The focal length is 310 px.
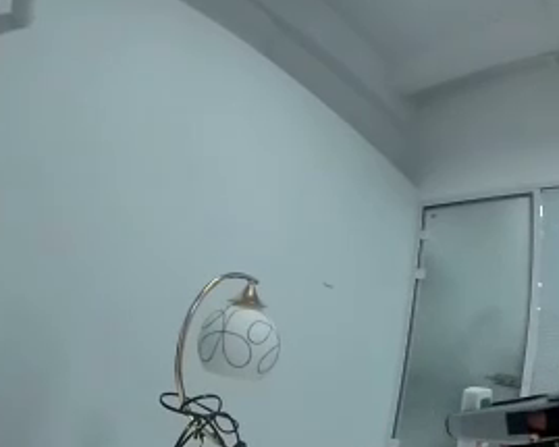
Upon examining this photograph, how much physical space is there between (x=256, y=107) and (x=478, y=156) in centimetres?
177.8

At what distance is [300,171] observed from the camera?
1.789m

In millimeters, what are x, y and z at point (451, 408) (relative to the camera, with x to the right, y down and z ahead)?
(1167, 1217, 1661)

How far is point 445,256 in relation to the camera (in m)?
2.192

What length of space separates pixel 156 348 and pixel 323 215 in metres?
1.135

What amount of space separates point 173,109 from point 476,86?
101.26 inches

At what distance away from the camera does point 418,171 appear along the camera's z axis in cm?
269.6

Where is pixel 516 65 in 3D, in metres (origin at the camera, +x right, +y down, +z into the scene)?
(1.849, -1.449, 2.179)

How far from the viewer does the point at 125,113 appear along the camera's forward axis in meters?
1.278

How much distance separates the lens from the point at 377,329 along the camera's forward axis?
1986 mm

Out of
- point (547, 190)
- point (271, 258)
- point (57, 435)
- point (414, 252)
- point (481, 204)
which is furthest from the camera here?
point (414, 252)

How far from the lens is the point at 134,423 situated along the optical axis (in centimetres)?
103.1

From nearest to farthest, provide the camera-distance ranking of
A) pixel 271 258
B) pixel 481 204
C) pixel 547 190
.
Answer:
pixel 271 258, pixel 547 190, pixel 481 204

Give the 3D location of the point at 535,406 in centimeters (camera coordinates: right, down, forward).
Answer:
(20.3, 13.5, 16.8)

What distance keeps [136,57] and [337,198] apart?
127.3 centimetres

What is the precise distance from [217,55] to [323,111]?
0.710 meters

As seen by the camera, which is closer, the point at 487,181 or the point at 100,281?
the point at 100,281

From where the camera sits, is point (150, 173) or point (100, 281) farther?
point (150, 173)

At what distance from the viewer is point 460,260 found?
82.02 inches

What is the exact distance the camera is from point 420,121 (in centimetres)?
289.7

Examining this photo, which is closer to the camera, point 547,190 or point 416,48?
point 547,190

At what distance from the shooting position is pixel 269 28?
2037 millimetres

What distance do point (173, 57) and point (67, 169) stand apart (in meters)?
0.693
